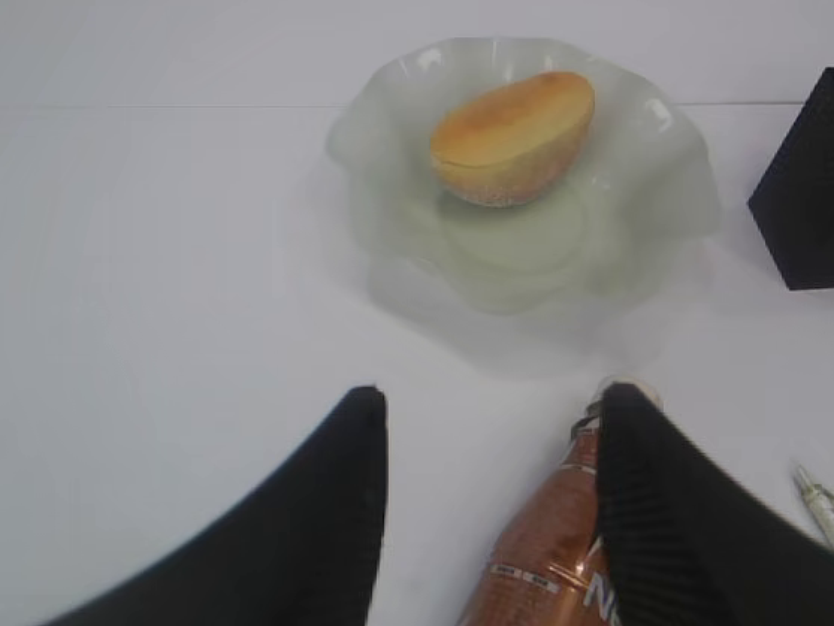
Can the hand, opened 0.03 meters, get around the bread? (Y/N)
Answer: N
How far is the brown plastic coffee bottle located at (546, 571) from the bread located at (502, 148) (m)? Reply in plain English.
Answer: The straight-line distance between the brown plastic coffee bottle located at (546, 571) and the bread located at (502, 148) is 0.219 meters.
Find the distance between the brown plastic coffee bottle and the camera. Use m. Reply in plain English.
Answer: Seen from the camera, the brown plastic coffee bottle lies at a depth of 0.267 meters.
